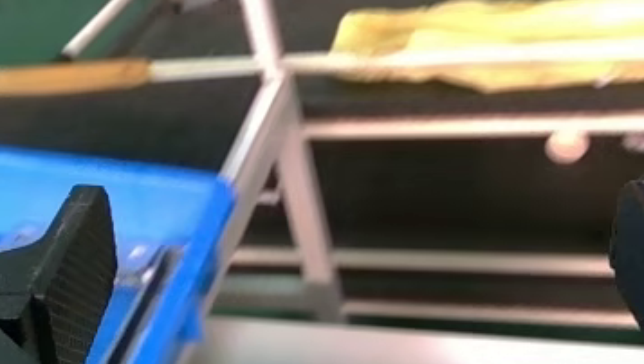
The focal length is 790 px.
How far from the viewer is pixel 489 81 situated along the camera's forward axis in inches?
41.53

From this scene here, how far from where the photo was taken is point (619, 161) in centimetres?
145.2

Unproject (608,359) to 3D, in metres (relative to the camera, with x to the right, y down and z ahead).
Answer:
(0.253, 0.157, 0.698)

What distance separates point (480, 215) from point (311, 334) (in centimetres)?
78.1

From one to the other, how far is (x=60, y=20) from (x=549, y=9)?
9.002ft

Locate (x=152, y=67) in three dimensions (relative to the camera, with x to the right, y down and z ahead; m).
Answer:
(-0.178, -0.120, 0.820)

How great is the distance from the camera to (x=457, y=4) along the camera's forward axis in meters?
1.22

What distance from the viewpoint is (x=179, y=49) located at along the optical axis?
1.34 metres

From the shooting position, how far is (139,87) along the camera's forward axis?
787mm

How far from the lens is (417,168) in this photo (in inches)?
59.60

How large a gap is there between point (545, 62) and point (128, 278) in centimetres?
70.0

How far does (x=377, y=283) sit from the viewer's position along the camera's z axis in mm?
1430

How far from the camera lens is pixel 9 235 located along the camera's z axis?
1.831ft

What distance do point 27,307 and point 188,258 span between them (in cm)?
35.2

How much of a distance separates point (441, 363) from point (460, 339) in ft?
0.10

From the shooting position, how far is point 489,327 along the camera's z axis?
138.5cm

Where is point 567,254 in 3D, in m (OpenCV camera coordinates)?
(0.433, 0.129, 1.394)

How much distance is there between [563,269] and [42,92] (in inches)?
35.88
